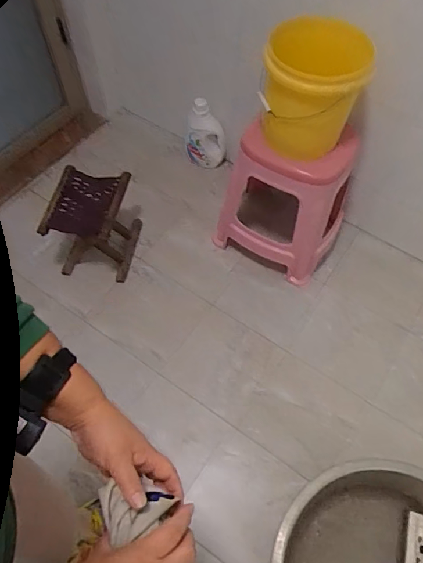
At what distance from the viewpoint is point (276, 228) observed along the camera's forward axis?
148.6 centimetres

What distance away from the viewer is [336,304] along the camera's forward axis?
1.445 meters

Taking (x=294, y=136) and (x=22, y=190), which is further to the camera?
(x=22, y=190)

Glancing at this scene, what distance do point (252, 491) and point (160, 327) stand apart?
54.7 cm

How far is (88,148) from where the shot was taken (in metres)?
1.644

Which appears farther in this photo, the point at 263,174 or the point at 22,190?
the point at 22,190

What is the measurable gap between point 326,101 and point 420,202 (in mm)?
607

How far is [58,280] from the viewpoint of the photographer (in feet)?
4.858

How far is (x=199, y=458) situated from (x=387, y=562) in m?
0.529

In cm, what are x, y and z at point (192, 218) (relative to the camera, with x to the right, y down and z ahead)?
(-6.9, -22.9, 159.3)

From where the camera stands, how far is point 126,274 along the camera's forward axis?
1446mm

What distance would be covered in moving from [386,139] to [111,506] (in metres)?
1.280

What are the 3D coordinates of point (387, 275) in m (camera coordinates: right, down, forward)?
(0.602, -0.021, 1.499)

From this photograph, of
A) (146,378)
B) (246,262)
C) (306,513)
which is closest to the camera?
(306,513)

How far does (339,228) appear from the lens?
149.4cm

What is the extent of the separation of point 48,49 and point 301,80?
963 millimetres

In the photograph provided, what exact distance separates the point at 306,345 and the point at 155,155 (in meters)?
0.932

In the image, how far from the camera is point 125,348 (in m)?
1.361

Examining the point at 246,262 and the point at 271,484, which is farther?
the point at 246,262

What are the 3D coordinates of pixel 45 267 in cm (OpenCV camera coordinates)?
(-57.4, -4.9, 151.5)

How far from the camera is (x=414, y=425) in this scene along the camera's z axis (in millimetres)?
1285

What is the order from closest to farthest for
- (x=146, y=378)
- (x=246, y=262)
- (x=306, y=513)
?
(x=306, y=513), (x=146, y=378), (x=246, y=262)

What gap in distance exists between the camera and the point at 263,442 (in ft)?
4.005
